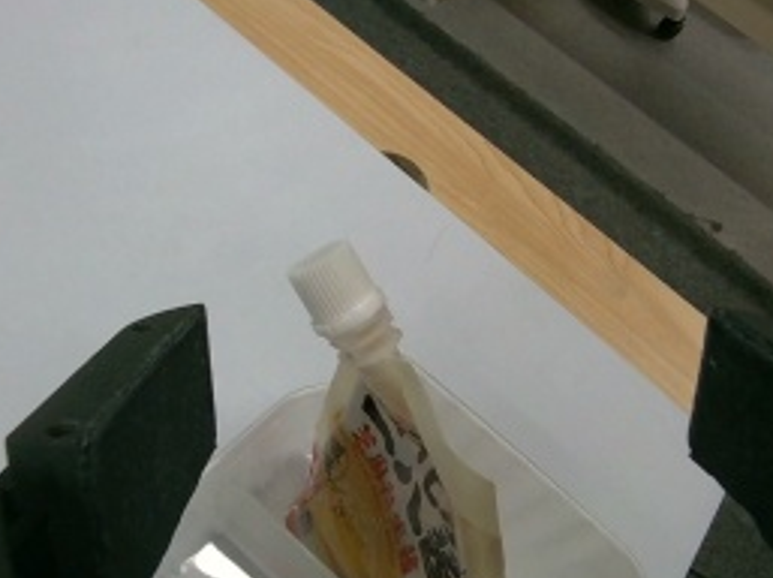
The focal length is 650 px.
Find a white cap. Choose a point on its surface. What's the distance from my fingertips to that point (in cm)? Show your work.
Where the fingertips would meet: at (447, 350), depth ~ 11.2 cm
White cap: at (341, 296), depth ~ 15.0 cm
Ahead = object depth - fingertip depth = 15.0 - 11.2 = 3.8 cm
Right of the fingertips ~ -2.1 cm
Down from the fingertips ~ -1.0 cm
Straight-line distance = sqrt(ahead**2 + right**2 + down**2) = sqrt(3.8**2 + (-2.1)**2 + (-1.0)**2) = 4.5 cm
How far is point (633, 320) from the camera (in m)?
0.407
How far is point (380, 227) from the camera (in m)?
0.364
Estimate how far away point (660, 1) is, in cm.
162.6
